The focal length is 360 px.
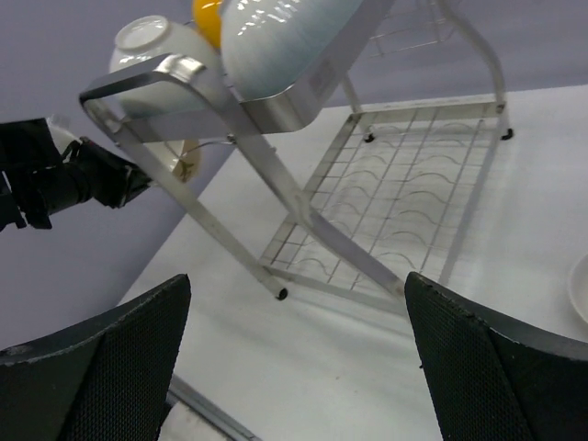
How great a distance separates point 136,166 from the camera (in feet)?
1.79

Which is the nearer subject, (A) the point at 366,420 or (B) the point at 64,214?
(A) the point at 366,420

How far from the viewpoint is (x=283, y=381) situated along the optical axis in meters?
0.52

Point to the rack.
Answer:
(386, 211)

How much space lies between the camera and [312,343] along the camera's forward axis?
53.2cm

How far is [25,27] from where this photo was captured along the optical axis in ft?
2.21

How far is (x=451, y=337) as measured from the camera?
0.333 ft

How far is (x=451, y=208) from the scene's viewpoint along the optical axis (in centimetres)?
53.3

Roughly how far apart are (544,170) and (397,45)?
0.36 m

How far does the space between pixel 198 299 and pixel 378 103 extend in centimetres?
58.8

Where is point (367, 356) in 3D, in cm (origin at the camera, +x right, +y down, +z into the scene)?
(8.9, 17.3, 48.1)

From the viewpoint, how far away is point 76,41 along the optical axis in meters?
0.74

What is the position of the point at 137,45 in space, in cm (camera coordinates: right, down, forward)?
(-15.2, -16.8, 33.2)

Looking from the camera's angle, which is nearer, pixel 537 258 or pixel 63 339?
pixel 63 339

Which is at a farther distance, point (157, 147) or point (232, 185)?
point (232, 185)

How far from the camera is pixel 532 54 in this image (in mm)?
609

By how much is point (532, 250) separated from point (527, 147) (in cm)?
19.4

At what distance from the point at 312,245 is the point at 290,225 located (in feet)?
0.21
